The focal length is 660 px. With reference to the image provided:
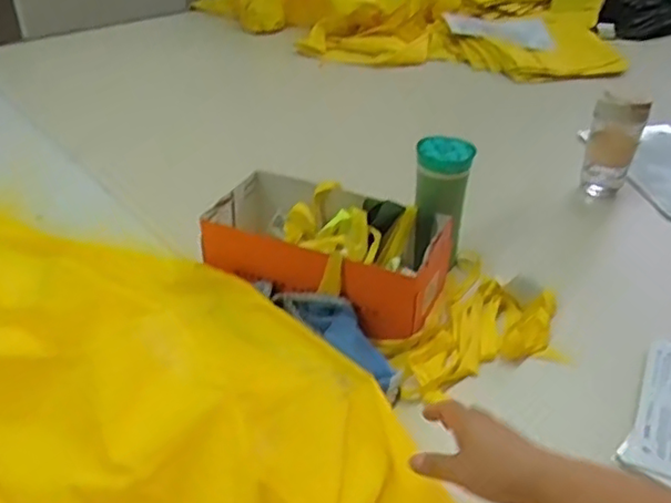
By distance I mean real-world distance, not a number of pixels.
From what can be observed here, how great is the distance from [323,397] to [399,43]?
3.918 ft

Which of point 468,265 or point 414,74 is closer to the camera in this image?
point 468,265

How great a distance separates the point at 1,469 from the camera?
1.933ft

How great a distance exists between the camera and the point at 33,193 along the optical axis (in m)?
1.144

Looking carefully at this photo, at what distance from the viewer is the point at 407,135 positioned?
183.8cm

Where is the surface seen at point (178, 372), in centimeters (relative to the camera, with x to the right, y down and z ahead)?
(-14.6, 11.2, 60.9)

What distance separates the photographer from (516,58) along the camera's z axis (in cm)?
162.2

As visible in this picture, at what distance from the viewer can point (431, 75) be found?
1.688m

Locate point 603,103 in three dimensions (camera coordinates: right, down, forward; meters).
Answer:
(0.434, -0.239, 1.064)

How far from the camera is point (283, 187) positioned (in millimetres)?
950

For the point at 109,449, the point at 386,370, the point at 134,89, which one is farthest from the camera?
the point at 134,89

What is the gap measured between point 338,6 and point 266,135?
0.414 meters

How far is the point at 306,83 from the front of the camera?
1767 mm

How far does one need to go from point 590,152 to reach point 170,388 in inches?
34.68

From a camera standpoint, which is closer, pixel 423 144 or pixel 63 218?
pixel 423 144

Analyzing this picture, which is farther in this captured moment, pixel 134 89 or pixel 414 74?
pixel 134 89

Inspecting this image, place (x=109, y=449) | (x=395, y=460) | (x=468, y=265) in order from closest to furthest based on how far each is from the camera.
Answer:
1. (x=109, y=449)
2. (x=395, y=460)
3. (x=468, y=265)

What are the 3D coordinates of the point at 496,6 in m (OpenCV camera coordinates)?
(0.463, -0.706, 1.894)

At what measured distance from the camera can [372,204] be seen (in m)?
0.896

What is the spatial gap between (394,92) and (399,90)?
0.058 feet

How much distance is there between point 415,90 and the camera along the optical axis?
1.716 m

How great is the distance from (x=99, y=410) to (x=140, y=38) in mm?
1426

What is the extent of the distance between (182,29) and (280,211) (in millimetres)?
1000
